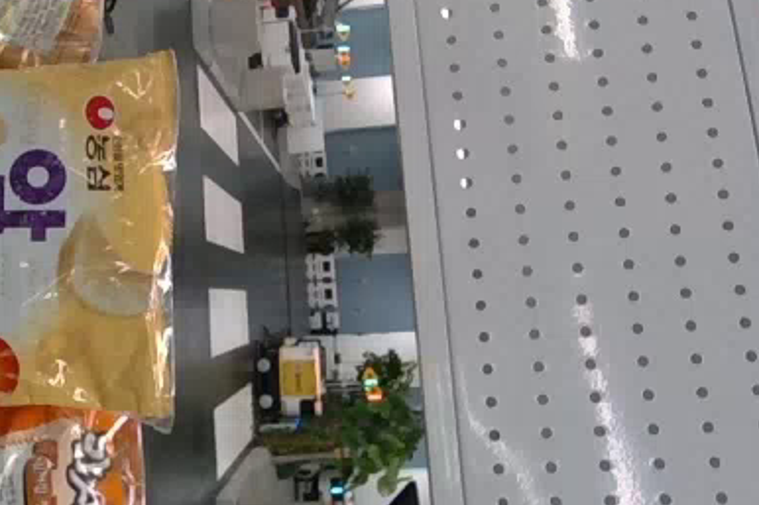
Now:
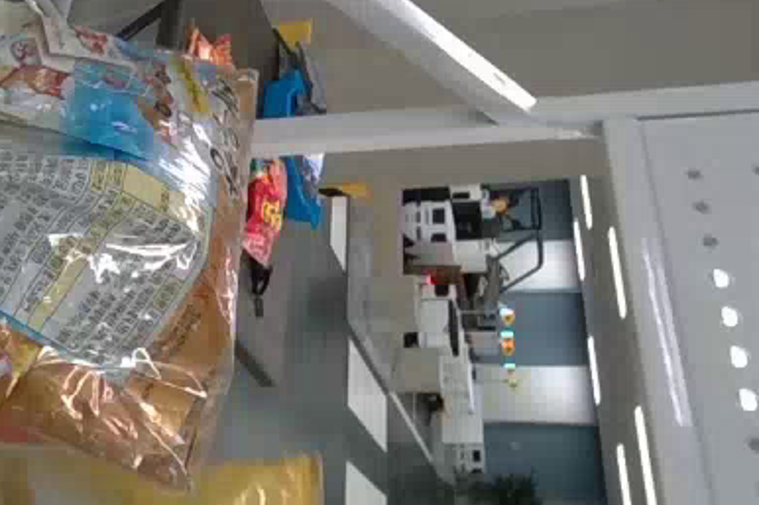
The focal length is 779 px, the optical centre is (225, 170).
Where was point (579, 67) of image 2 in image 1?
out of view
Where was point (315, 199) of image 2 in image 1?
out of view
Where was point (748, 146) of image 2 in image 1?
out of view
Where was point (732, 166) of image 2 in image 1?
out of view
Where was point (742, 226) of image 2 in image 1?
out of view
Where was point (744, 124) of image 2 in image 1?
out of view
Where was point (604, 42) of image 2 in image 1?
out of view
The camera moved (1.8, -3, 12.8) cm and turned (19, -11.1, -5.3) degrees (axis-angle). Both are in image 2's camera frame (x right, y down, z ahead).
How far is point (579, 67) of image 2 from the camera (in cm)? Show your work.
In image 1: out of view, so can't triangulate
Estimated depth ≈ 186.0 cm
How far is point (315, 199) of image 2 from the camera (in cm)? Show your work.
In image 1: out of view, so can't triangulate
Estimated depth ≈ 188.5 cm
